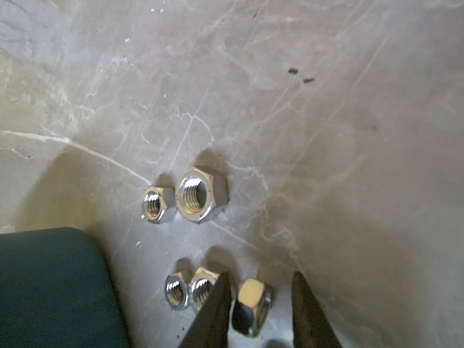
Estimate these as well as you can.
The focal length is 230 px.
### hmm, the storage box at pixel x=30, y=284... left of my hand or right?
Going by the photo, left.

### Say how far the tool tip is from the hex nut. Roughly is fine.
Around 8 mm to the hex nut.

### Project the fingertip-to-storage box vector onto the approach axis: how long is it? Roughly is fine.
Around 13 mm to go.

